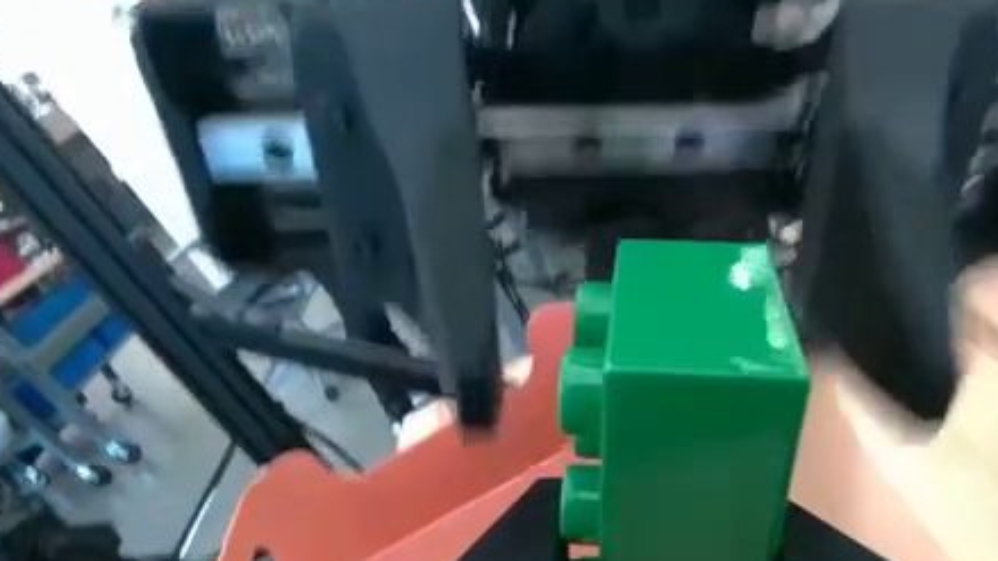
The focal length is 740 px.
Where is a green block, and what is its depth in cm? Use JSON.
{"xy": [687, 382], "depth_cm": 7.1}
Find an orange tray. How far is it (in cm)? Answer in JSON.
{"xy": [369, 532], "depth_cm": 54.2}
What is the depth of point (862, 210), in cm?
10.8
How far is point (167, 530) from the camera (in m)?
2.876
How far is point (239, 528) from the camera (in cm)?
47.7
